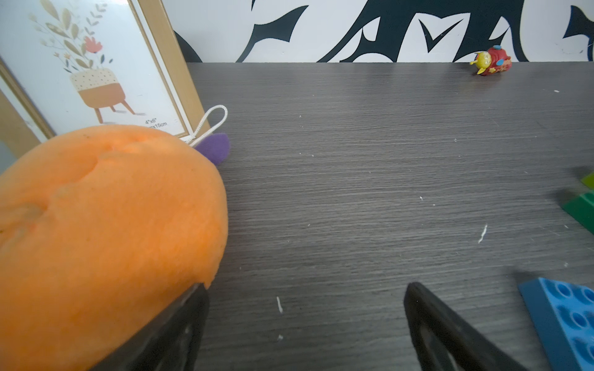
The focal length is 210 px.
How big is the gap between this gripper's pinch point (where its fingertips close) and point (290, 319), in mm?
61

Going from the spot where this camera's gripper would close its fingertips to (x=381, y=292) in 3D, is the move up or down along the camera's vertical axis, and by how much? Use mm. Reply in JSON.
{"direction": "down", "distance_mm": 28}

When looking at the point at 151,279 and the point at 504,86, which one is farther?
the point at 504,86

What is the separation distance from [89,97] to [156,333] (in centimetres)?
20.6

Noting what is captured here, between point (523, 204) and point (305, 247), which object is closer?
point (305, 247)

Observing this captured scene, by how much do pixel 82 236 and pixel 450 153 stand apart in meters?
0.321

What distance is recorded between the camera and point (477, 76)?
1.300 ft

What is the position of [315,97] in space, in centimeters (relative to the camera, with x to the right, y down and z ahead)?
(2.0, -11.9, 32.7)

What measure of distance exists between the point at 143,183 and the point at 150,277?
0.040 m

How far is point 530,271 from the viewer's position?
16.6 centimetres

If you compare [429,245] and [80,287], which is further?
[429,245]

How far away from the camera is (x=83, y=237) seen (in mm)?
82

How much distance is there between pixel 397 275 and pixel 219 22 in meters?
0.421

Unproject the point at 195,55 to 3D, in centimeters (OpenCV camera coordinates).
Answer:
(-19.3, -20.8, 37.5)

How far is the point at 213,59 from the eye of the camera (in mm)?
382

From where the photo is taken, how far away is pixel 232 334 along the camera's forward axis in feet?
0.442

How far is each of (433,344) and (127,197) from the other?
5.51 inches

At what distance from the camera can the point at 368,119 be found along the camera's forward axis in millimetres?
292

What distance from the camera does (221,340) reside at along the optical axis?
133mm

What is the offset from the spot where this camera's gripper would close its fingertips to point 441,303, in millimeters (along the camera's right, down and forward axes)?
(52, -6, -17)

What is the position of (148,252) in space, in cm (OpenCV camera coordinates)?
(-6.9, 3.1, 9.3)

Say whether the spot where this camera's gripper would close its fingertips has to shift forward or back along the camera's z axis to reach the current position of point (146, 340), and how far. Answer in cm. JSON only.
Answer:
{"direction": "back", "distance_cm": 3.3}

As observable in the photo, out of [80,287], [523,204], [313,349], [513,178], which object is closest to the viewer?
[80,287]

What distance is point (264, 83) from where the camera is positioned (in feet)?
1.158

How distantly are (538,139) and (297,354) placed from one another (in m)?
0.381

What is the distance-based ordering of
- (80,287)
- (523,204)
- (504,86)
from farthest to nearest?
(504,86) → (523,204) → (80,287)

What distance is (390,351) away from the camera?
0.132 meters
